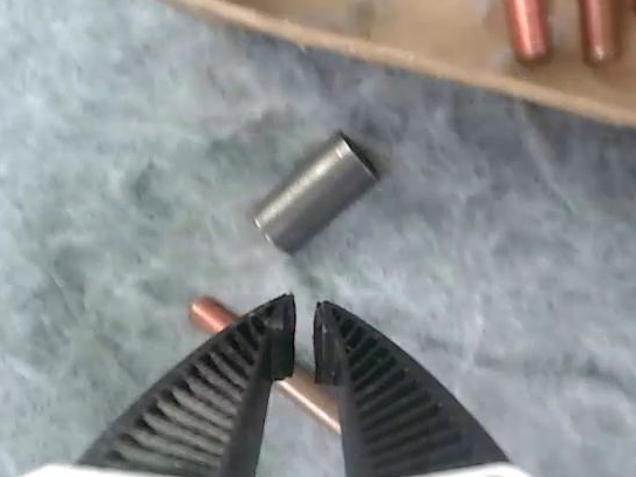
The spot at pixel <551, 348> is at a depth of 0.146 meters.
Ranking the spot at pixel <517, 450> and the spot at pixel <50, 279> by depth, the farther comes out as the spot at pixel <50, 279>.
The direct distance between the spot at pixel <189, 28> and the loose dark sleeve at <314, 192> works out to 0.065 meters.
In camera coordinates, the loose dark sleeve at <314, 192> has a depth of 0.145 meters.
